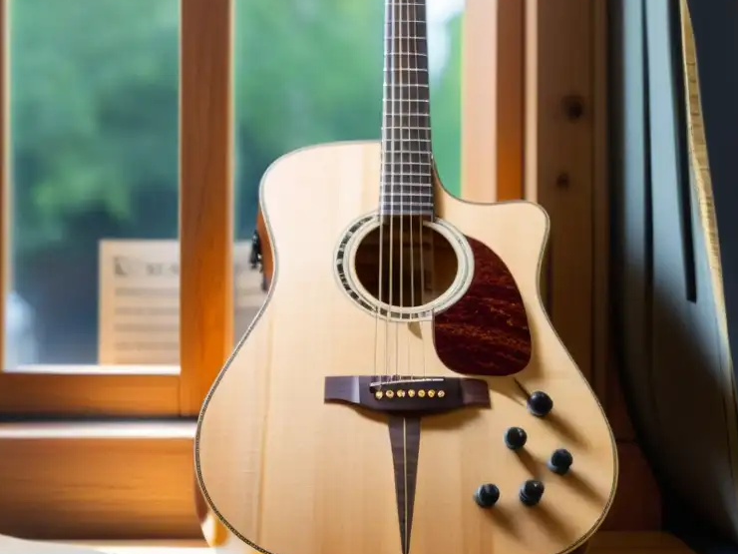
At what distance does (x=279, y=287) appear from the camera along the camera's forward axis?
97 cm

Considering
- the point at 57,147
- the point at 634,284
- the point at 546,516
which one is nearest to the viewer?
the point at 546,516

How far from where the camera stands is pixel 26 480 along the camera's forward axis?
1.19 m

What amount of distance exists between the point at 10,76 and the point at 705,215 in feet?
3.37

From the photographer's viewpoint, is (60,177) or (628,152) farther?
(60,177)

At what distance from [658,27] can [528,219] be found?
0.90ft

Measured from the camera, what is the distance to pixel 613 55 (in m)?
1.19

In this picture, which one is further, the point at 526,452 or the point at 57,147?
the point at 57,147

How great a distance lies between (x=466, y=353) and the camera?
0.94 meters

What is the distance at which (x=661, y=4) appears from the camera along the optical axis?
100 centimetres

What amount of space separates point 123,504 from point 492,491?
588mm

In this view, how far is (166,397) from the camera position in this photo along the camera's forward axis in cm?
130

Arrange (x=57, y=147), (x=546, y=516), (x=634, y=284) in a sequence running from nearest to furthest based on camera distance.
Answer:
(x=546, y=516)
(x=634, y=284)
(x=57, y=147)

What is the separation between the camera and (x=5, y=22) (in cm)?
127

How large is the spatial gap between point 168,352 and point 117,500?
0.25 meters

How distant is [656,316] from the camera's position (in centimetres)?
108

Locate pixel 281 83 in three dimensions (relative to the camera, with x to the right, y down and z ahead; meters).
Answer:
(-0.14, -0.31, 1.36)

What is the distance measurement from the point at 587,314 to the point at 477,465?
42 cm

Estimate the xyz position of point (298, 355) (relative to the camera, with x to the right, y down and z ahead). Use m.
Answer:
(-0.08, 0.09, 0.93)

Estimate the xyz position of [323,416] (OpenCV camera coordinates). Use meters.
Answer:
(-0.05, 0.14, 0.89)

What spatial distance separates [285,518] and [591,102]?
0.73 meters

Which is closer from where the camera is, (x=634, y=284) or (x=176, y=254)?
(x=634, y=284)

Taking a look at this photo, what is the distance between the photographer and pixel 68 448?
1.19 metres
